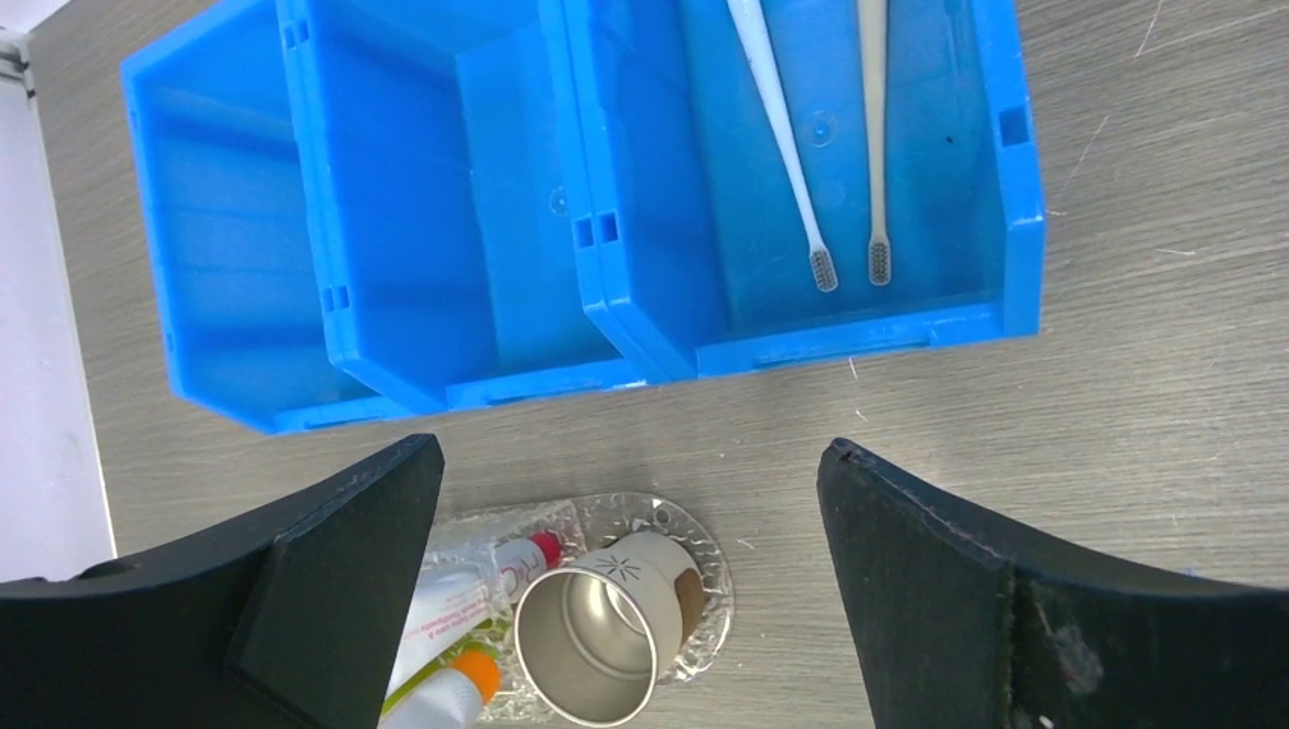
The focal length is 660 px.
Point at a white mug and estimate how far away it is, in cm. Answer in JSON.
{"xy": [602, 667], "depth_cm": 35.2}
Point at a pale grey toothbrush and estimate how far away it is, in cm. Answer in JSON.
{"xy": [826, 269], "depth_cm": 32.5}
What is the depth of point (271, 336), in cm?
44.6
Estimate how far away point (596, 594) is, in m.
0.379
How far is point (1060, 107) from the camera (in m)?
0.284
